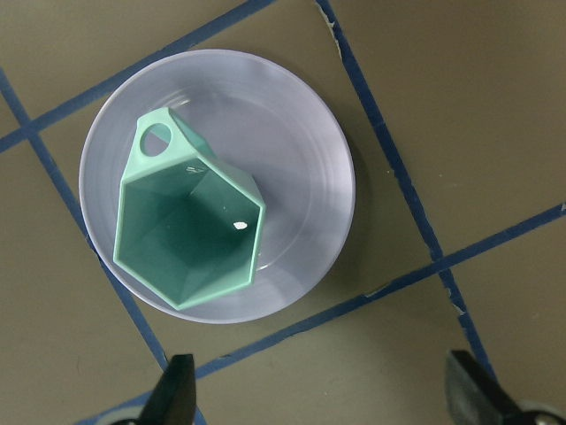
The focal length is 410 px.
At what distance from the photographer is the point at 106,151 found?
30.1 centimetres

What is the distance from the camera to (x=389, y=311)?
1.099ft

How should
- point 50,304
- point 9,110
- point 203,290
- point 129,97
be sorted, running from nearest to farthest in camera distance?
point 203,290 < point 129,97 < point 9,110 < point 50,304

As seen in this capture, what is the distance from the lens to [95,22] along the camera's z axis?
0.993 feet

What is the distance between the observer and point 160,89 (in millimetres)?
296

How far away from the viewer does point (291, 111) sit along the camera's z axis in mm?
299

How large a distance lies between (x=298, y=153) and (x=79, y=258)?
7.78 inches

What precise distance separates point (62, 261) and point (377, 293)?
258mm

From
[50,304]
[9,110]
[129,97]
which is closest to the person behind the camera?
[129,97]

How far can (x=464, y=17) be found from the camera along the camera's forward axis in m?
0.294

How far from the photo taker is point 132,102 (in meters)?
0.295

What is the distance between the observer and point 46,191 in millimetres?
326

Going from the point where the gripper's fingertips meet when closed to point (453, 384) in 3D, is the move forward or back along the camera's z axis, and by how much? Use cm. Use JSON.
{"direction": "back", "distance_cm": 2.2}

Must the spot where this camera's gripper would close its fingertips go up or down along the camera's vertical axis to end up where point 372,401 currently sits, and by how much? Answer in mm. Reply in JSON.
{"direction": "down", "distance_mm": 102}

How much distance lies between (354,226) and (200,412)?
0.685 feet

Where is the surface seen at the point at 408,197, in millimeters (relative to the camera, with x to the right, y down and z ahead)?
(95, -13, 318)

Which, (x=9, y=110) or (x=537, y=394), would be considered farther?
(x=537, y=394)

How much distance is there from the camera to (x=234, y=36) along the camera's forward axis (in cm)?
30.1

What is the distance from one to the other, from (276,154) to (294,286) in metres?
0.101

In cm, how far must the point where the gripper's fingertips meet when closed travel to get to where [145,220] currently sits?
14.0

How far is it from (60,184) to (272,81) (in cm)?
18.6

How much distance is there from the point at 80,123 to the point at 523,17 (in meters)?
0.336

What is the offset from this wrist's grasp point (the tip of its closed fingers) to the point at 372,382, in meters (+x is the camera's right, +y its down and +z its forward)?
(0.061, 0.085, 0.186)

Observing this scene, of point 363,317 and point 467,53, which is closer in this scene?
point 467,53

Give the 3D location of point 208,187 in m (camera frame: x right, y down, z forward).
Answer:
(-0.059, -0.021, 0.313)

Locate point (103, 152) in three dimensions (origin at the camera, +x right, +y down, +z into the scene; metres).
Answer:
(-0.133, -0.045, 0.300)

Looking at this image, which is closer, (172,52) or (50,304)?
(172,52)
